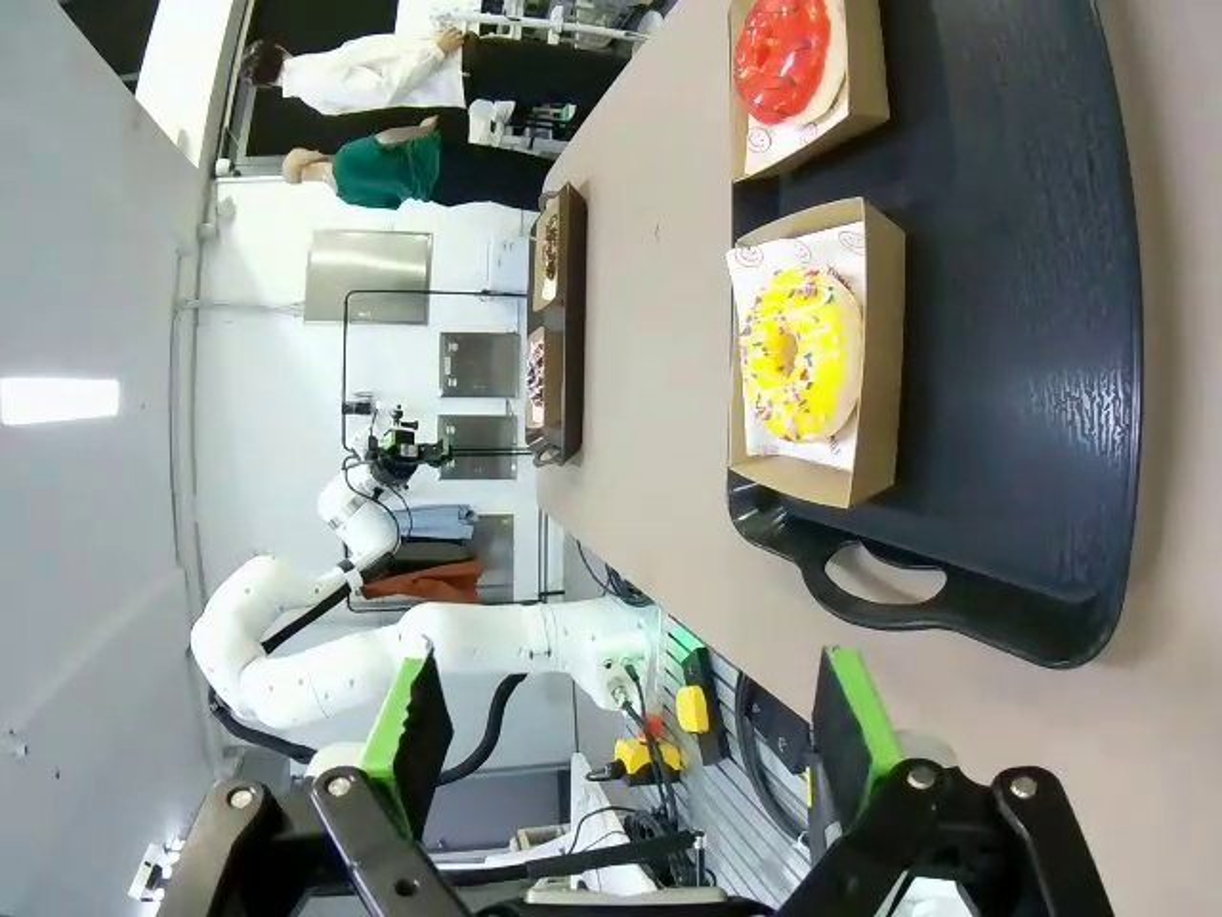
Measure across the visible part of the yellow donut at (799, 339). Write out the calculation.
True span ≈ 8.9 cm
Edge pixels: (800, 268), (800, 440)
Span in the image = 440 - 268 = 172 px
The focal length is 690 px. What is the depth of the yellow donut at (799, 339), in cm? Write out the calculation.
Depth = focal length × true span / span in the image = 690 × 8.9 / 172 = 35.7 cm
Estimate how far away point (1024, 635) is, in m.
0.22
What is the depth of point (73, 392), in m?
2.12
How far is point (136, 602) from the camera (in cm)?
265.4
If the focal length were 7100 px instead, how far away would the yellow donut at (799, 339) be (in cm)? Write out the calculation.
Depth = focal length × true span / span in the image = 7100 × 8.9 / 172 = 367.4 cm
